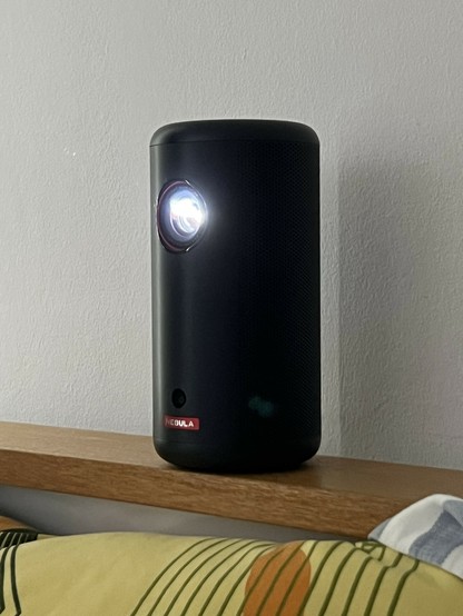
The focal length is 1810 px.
Which one is closer to the lens, the point at (x=97, y=301) or the point at (x=434, y=515), in this image? Reply in plain English.
=> The point at (x=434, y=515), I think.
From this vantage point, how far off is the projector lens at pixel (x=180, y=216)? Reply in plain English.
=> Looks like 86.8cm.
What's the camera's distance to the projector base? Reply in plain English.
=> It's 85.4cm away.
Estimate the camera's range to the projector top. Reply in plain English.
=> I'd estimate 84.7cm.
depth from camera for the black cylindrical projector
Reply in plain English.
=> Looks like 84.8cm.
For the point at (x=431, y=115) and the point at (x=5, y=89), which is farther from the camera? Reply in plain English.
=> The point at (x=5, y=89) is the farther one.
Give an estimate of the distance between the black cylindrical projector at pixel (x=237, y=294) and the projector base at pixel (x=238, y=457). Reply in plain English.
=> It's about 7.7cm.
